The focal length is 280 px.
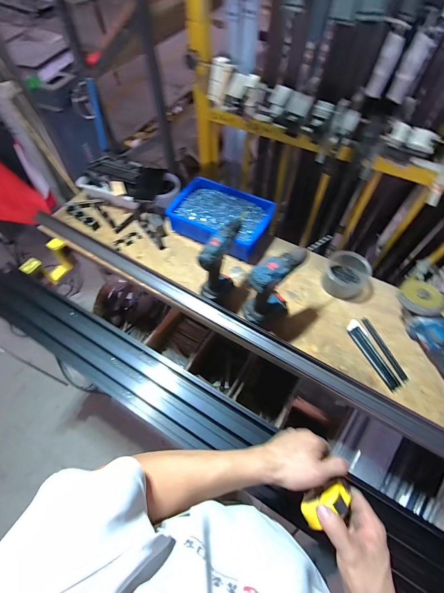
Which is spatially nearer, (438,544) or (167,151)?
(438,544)

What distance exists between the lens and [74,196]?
1.043m

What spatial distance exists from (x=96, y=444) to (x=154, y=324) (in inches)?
30.59

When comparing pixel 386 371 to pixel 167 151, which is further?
pixel 167 151

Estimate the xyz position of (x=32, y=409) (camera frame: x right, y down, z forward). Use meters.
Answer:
(-1.067, 0.634, 1.574)

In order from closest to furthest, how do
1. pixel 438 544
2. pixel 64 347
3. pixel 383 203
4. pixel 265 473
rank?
pixel 265 473
pixel 438 544
pixel 64 347
pixel 383 203

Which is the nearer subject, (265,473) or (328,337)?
(265,473)

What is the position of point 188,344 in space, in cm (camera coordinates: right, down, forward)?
(-16.4, 23.7, 138.0)

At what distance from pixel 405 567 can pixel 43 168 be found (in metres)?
1.466

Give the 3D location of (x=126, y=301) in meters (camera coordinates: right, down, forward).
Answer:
(-0.486, 0.025, 1.421)

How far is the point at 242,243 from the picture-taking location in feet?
2.675

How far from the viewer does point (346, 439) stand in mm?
980

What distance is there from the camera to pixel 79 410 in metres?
1.546

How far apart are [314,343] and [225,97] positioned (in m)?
0.721

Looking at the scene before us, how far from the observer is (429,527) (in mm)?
540

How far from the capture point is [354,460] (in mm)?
950

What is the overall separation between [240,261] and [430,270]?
64.4cm

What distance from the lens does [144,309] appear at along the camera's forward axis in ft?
4.838

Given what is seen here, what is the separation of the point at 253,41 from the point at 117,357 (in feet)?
3.014

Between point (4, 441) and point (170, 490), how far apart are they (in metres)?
1.765

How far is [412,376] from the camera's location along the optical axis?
2.256 ft

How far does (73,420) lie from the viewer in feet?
5.018

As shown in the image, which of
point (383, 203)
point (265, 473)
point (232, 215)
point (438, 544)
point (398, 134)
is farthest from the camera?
point (383, 203)
